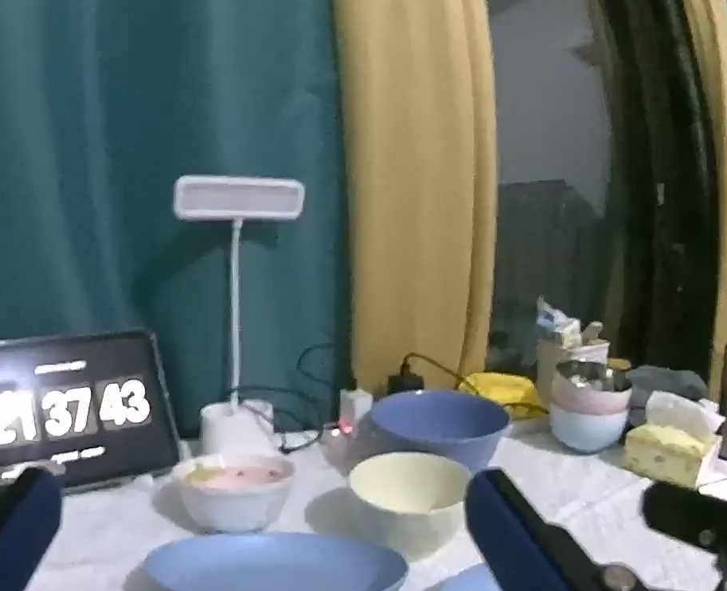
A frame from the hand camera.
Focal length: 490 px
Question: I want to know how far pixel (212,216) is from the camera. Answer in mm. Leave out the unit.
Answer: 522

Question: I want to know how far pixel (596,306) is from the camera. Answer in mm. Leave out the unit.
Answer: 1531

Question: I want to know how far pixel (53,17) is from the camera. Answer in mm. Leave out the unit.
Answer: 471

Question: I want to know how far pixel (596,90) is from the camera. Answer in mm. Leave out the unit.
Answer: 1357

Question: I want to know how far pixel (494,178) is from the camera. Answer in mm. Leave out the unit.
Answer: 715

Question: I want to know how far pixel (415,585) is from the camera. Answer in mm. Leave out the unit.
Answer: 359

